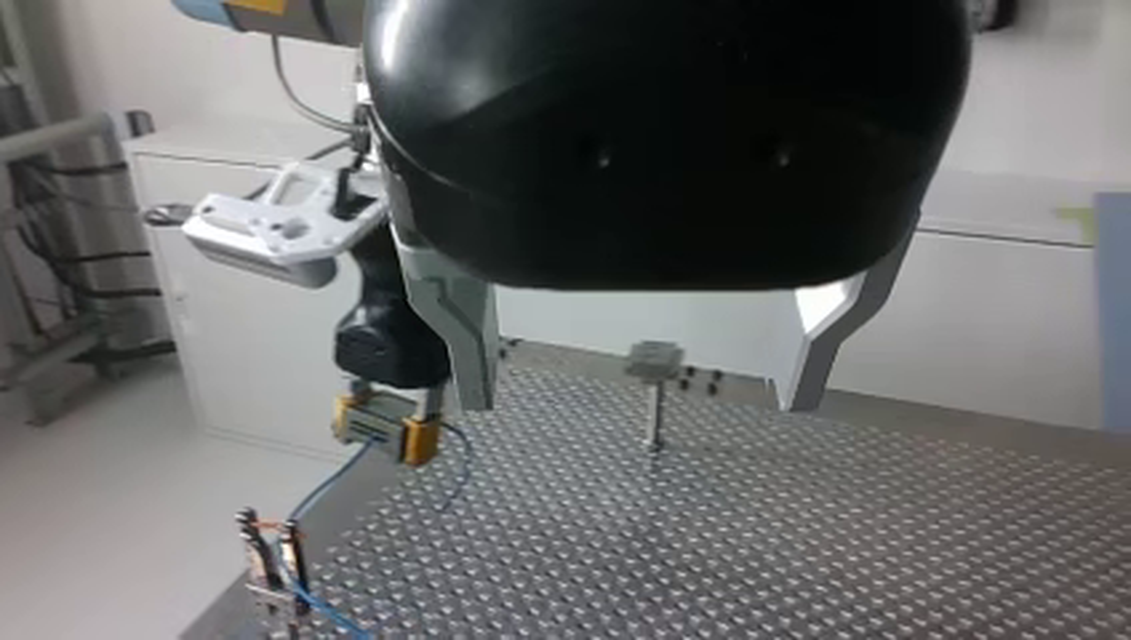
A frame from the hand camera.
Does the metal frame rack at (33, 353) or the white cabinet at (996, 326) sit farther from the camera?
the metal frame rack
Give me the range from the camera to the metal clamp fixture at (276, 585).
approx. 440 mm
